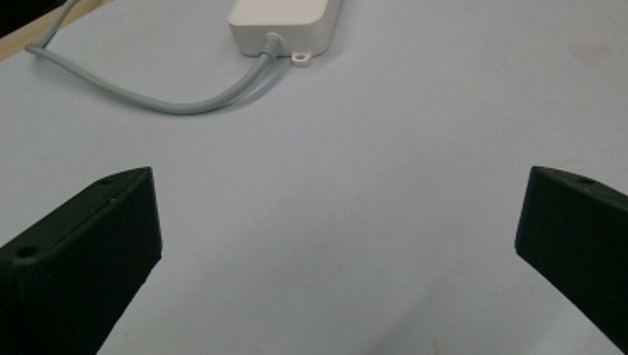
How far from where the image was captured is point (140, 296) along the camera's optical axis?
0.610ft

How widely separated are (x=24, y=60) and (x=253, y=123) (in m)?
0.250

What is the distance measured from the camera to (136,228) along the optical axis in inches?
3.22

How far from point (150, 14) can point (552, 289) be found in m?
0.366

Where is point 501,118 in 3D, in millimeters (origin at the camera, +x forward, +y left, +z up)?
(208, -106, 34)

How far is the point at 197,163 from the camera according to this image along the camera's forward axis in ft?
0.745

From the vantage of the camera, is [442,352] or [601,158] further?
[601,158]

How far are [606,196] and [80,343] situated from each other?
10.5 centimetres

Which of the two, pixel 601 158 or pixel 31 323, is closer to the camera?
pixel 31 323

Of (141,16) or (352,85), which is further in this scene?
(141,16)

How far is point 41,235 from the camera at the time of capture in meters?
0.063

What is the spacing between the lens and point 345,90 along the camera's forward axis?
9.44 inches

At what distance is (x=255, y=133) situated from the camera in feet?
0.763

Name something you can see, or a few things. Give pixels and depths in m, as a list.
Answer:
- power strip (285, 11): 0.250 m

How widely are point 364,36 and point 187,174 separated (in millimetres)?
157

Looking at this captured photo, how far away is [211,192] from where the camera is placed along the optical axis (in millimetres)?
213

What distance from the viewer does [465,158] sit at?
198 mm

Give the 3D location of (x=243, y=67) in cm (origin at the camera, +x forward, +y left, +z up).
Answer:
(26.9, 5.2, 8.2)
